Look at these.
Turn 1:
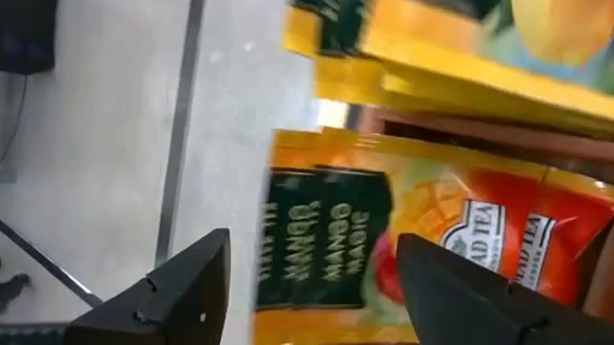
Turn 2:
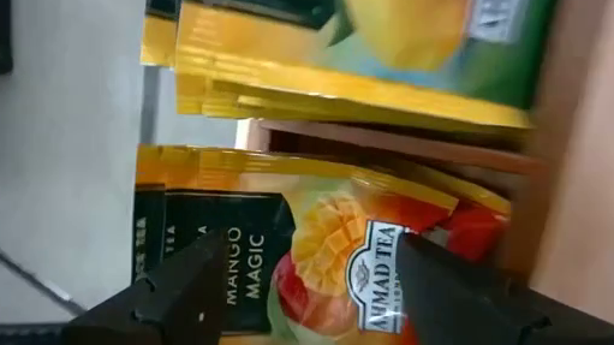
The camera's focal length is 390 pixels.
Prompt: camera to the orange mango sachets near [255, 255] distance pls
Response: 4.1 inches

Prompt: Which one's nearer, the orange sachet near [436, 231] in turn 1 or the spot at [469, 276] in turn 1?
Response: the spot at [469, 276] in turn 1

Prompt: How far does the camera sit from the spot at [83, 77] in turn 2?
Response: 61.4 inches

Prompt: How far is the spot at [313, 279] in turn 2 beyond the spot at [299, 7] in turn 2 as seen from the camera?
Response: 1.0 inches

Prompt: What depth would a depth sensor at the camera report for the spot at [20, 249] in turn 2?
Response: 75.7 inches

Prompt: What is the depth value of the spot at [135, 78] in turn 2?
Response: 55.3 inches

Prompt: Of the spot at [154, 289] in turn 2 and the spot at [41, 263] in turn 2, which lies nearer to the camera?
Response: the spot at [154, 289] in turn 2

